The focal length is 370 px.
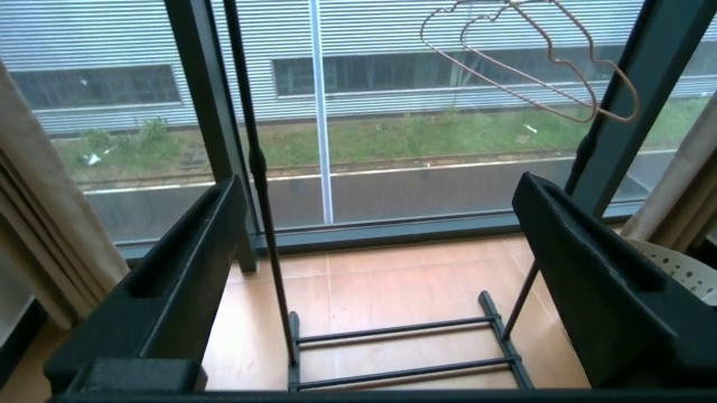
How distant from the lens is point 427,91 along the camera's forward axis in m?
1.28

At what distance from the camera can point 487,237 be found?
5.287ft

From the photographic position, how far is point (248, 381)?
3.866 ft

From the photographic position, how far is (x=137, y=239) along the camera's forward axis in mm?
1497

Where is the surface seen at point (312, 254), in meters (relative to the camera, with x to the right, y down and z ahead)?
(-0.173, 0.225, 1.563)

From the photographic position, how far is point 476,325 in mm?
1297

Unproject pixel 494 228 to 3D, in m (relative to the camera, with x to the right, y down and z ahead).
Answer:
(0.620, 0.119, 1.596)

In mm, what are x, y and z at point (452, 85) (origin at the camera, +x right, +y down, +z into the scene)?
(347, -406, 1276)

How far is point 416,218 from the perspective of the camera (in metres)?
1.63

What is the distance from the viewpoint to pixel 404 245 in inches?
62.80

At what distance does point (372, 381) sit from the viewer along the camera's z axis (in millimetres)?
1166

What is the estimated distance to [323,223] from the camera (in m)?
1.59
